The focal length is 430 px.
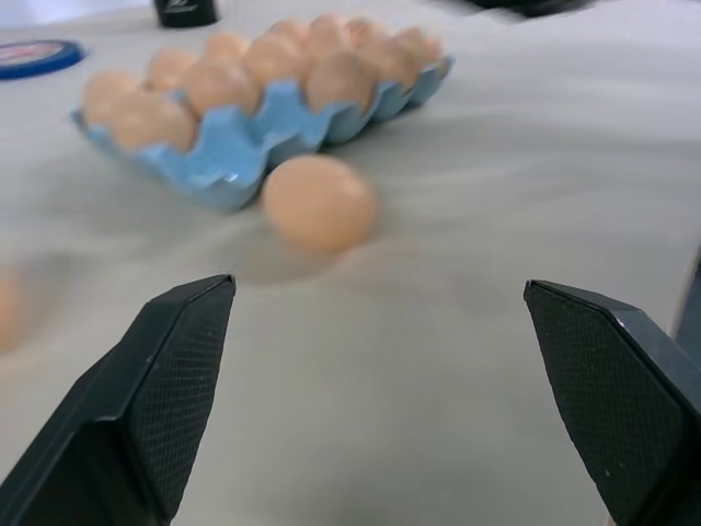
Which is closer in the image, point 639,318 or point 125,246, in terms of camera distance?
point 639,318

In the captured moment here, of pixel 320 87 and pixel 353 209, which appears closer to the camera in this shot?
pixel 353 209

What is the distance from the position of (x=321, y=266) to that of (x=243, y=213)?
6.7cm

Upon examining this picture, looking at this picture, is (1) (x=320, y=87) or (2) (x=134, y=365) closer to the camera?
(2) (x=134, y=365)

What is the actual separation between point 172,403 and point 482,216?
0.181 meters

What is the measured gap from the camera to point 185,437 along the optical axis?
7.2cm

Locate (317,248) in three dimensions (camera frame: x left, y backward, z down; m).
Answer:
(0.015, -0.193, -0.007)

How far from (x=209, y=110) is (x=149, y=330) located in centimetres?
19.1

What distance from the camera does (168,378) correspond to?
0.066m

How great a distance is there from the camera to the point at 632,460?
65 mm

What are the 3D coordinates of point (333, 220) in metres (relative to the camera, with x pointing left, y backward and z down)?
(0.007, -0.181, -0.018)

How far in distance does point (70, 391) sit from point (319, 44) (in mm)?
276

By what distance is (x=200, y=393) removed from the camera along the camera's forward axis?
0.079 m

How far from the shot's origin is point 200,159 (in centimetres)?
22.0

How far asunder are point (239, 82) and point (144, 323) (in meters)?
0.206

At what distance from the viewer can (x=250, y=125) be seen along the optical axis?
0.790 feet

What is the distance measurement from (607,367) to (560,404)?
1.9cm

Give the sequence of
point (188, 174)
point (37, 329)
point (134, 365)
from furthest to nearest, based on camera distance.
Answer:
point (188, 174) > point (37, 329) > point (134, 365)

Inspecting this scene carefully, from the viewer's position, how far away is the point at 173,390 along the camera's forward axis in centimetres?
6.8

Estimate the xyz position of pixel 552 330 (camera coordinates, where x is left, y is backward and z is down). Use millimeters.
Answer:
(-43, -91, 14)

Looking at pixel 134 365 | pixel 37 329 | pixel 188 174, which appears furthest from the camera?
pixel 188 174

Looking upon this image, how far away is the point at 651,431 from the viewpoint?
0.203 feet

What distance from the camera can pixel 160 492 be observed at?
64 millimetres
